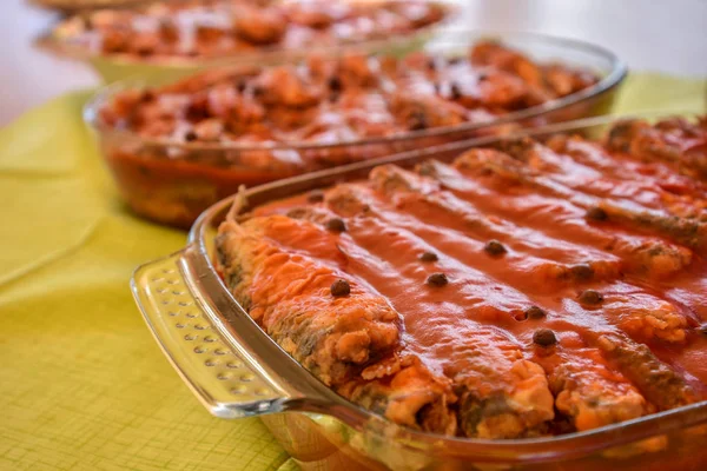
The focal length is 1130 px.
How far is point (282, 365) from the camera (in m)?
0.40
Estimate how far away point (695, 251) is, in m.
0.45
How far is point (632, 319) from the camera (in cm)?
41.2
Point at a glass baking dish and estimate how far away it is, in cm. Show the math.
Location: (236, 164)
Opposite edges: (118, 183), (622, 70)
Apparent size = √((622 − 118)² + (183 − 70)²) = 517 px
Physical size ≈ 27.2 cm
Depth = focal length × physical size ÷ apparent size = 1130 × 27.2 ÷ 517 = 59.5 cm
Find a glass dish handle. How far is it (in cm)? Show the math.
Location: (200, 344)
Opposite edges: (139, 267), (255, 415)
Apparent size = √((255 − 139)² + (415 − 267)²) = 188 px
Physical size ≈ 6.7 cm
Depth = focal length × physical size ÷ apparent size = 1130 × 6.7 ÷ 188 = 40.3 cm
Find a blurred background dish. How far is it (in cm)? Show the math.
Location: (335, 112)
Opposite edges: (104, 154), (622, 65)
Apparent size = √((622 − 104)² + (154 − 65)²) = 526 px
Physical size ≈ 30.0 cm
Depth = focal length × physical size ÷ apparent size = 1130 × 30.0 ÷ 526 = 64.4 cm
